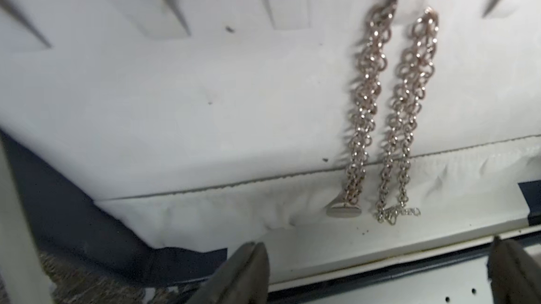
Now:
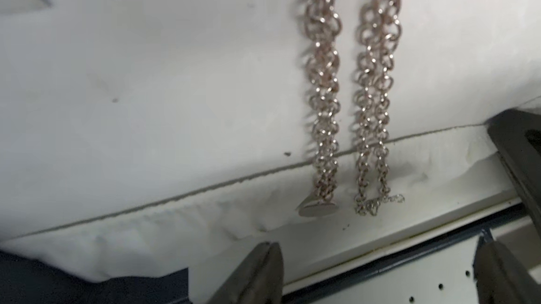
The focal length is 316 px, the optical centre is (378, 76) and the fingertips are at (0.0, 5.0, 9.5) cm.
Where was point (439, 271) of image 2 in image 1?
[447, 285]
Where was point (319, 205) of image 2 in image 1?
[345, 207]
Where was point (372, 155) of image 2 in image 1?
[395, 167]
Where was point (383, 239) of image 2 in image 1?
[398, 249]
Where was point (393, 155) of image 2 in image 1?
[414, 168]
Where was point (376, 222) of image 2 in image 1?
[393, 231]
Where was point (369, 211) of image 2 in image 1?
[387, 219]
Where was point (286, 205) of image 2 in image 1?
[317, 203]
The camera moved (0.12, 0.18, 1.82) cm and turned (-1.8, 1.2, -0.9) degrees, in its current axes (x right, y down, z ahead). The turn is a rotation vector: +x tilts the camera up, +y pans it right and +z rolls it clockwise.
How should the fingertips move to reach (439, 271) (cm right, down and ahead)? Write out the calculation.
Same point in image 1: (447, 285)
Lens distortion: small
With the camera's turn undone = (447, 285) rotated by (1.8, -1.2, 0.9) degrees = (436, 271)
Disparity in x = 436 − 439 = -3 px, too small to triangulate
Depth by eye ≈ 14.8 cm
Right of the camera ≈ 2.9 cm
Down from the camera ≈ 8.6 cm
From the fingertips = (right, down, depth) − fingertips = (2.9, 8.6, 14.8) − (0.0, 5.0, 9.5) = (2.9, 3.6, 5.3) cm
Between the fingers? no
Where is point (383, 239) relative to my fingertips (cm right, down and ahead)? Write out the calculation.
Same point in image 1: (398, 249)
Lens distortion: small, but non-square pixels can throw off triangulation
Depth by eye ≈ 15.2 cm
Right of the camera ≈ 0.3 cm
Down from the camera ≈ 7.4 cm
From the fingertips = (right, down, depth) − fingertips = (0.3, 7.4, 15.2) − (0.0, 5.0, 9.5) = (0.3, 2.4, 5.7) cm
Between the fingers? no
